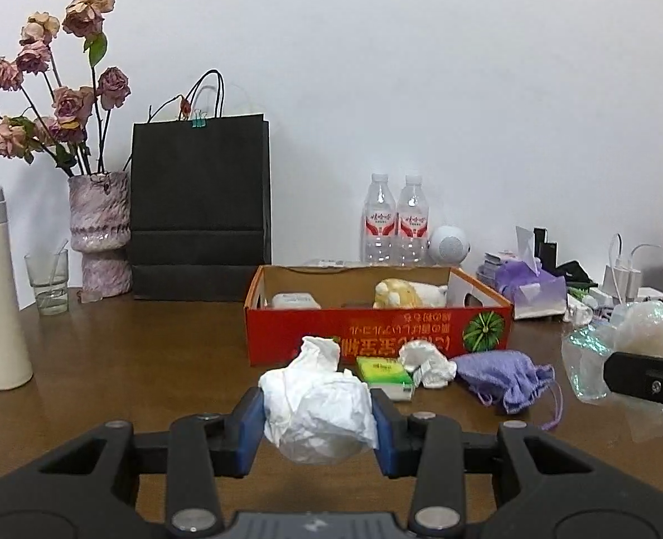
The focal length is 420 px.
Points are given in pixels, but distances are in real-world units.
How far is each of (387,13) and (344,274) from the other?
1.792ft

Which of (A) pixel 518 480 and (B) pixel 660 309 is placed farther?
(B) pixel 660 309

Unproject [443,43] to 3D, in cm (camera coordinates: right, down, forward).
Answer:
(23.3, -47.2, 75.2)

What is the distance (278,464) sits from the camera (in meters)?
0.299

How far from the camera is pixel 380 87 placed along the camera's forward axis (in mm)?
770

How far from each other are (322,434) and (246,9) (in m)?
0.850

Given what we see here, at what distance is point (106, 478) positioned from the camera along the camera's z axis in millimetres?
65

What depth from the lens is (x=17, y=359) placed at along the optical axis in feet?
1.202

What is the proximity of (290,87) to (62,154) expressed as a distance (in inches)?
18.10

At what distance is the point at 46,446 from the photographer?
279 millimetres

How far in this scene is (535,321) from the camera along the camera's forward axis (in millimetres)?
635

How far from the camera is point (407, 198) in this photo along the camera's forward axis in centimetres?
78.5

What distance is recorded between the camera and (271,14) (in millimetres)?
725

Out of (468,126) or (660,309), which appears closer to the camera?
(660,309)

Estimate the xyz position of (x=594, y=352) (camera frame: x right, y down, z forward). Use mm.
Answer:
(128, 38, 169)

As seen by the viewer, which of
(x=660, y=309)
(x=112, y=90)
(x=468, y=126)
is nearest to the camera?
(x=660, y=309)

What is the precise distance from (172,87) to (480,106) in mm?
635

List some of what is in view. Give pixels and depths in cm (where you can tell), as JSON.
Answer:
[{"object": "red cardboard box", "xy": [375, 336], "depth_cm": 47.1}, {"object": "black paper bag", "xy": [198, 205], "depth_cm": 69.2}, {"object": "glass", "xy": [52, 282]}, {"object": "yellow-white plush", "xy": [408, 294], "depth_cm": 59.3}, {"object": "flower vase", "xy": [99, 233], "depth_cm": 68.3}, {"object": "crumpled white tissue", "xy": [314, 413], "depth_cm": 13.0}]
